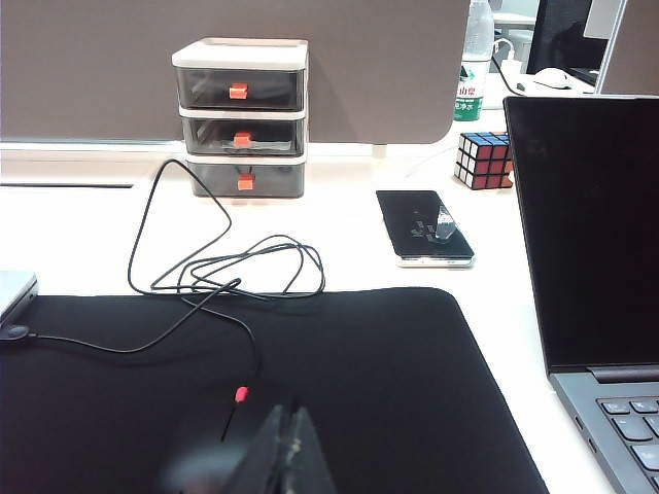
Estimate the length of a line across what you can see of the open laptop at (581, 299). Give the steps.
Real span: about 23.1 cm
Edge pixels: (581, 96), (581, 433)
Apparent span = 433 - 96 = 337 px
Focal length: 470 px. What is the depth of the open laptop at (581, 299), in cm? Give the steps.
Distance = focal length * real span / apparent span = 470 * 23.1 / 337 = 32.2 cm
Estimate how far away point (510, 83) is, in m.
1.074
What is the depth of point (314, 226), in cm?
49.4
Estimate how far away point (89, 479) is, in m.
0.236
